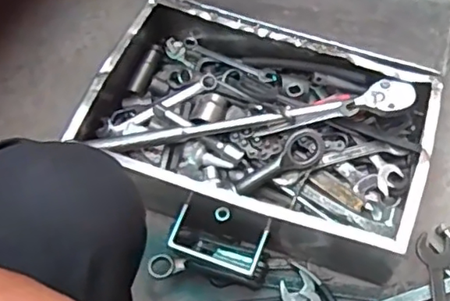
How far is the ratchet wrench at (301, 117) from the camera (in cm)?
68.5
